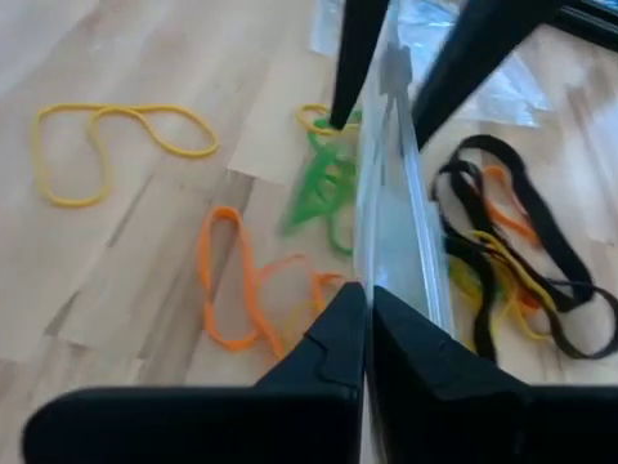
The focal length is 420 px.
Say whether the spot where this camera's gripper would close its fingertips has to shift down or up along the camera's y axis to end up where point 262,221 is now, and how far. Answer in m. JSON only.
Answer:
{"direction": "up", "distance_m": 0.026}

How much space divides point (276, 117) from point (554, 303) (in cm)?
21.8

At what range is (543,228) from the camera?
0.925 ft

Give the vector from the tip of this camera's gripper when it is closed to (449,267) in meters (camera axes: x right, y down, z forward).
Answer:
(0.071, 0.002, 0.143)

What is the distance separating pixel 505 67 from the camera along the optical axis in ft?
1.326

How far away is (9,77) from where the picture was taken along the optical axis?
0.252 meters

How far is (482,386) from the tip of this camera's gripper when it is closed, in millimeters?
52

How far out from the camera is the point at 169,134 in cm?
25.9

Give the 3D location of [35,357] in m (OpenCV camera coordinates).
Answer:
(-0.114, 0.052, 0.177)

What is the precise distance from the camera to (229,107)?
283 millimetres

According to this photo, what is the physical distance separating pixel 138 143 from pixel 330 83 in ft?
0.500

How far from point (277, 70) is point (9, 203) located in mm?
196

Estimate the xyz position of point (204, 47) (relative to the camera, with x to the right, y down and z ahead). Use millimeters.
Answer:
(-77, -136, 311)

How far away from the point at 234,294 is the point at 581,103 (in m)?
0.406

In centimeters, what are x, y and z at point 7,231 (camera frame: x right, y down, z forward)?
(-14.3, 0.0, 20.3)

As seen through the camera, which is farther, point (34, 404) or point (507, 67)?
point (507, 67)

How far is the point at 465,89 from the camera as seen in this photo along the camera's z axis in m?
0.112

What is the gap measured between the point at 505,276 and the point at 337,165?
0.127 m

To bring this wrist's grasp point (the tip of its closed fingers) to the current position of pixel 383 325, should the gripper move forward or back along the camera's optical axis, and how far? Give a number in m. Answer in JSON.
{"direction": "back", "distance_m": 0.028}

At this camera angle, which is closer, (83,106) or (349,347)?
(349,347)

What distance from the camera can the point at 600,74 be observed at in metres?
0.459

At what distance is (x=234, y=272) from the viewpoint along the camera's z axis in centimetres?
21.9

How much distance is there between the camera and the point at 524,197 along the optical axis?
0.973 ft

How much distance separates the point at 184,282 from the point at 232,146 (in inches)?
3.85

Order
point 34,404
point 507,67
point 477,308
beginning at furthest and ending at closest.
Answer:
point 507,67, point 477,308, point 34,404

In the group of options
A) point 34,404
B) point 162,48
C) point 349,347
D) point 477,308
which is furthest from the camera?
point 162,48

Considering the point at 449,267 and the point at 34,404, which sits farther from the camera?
the point at 449,267
